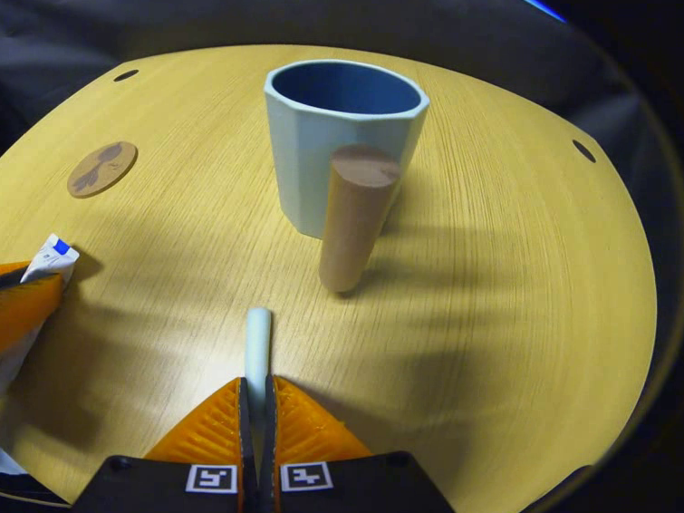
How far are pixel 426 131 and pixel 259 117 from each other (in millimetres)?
169

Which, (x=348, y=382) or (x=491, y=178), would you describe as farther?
(x=491, y=178)

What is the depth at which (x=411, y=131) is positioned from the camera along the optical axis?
0.381 ft

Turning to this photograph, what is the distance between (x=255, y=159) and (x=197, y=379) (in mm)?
192

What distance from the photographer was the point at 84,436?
92 mm

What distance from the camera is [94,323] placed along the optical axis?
0.436 feet

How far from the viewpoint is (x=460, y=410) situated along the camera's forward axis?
0.465 feet

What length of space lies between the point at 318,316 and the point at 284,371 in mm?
39

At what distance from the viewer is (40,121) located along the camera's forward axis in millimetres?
260

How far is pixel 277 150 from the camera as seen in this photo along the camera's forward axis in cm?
13.8

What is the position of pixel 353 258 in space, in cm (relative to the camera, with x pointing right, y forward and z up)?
(0.5, 12.2, -0.1)

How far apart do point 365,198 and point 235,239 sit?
0.393ft

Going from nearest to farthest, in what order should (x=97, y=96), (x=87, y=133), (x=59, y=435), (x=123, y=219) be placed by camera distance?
1. (x=59, y=435)
2. (x=123, y=219)
3. (x=87, y=133)
4. (x=97, y=96)

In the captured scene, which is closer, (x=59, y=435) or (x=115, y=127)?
(x=59, y=435)

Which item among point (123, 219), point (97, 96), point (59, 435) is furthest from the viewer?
point (97, 96)

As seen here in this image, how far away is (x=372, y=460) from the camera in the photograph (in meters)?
0.07

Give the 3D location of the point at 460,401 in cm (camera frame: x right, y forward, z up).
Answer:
(7.9, 14.4, -9.4)

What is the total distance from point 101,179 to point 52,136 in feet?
0.79

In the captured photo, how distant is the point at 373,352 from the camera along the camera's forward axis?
0.15m

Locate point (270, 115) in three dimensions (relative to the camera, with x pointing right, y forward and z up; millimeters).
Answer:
(-29, 120, 76)

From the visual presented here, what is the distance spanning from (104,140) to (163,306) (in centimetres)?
25.9

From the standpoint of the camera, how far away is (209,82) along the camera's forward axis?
0.979 feet

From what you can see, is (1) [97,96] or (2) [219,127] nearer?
(2) [219,127]
